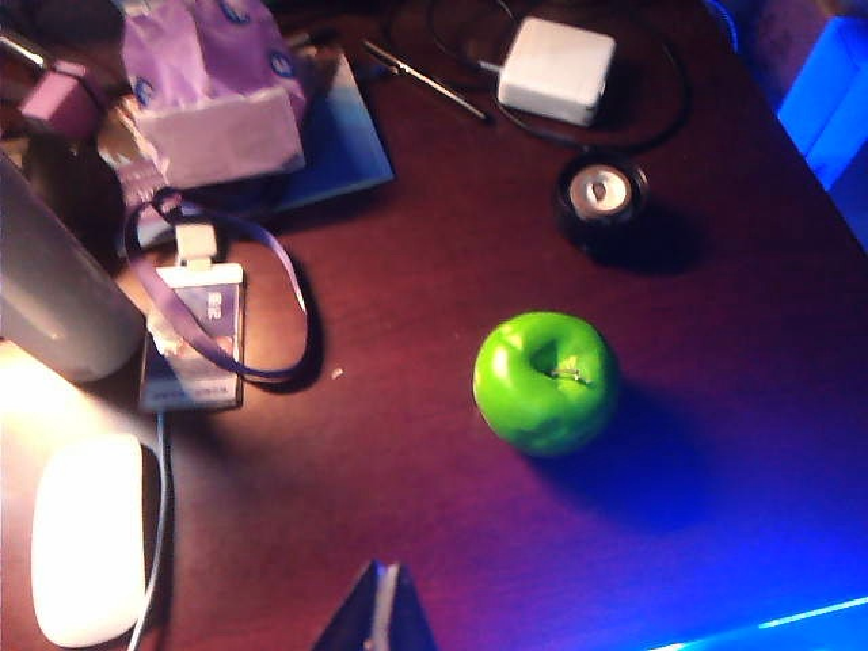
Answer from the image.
(1) Is the gripper going to be short of the white mouse even after moving 30 cm in the direction it points?
Solution: No
(2) Is the white thermos bottle less than 14 cm away from the gripper tips or not?
Solution: No
(3) What is the projected distance from the fingertips to the apple along the approach direction in cm?
Solution: 19.7 cm
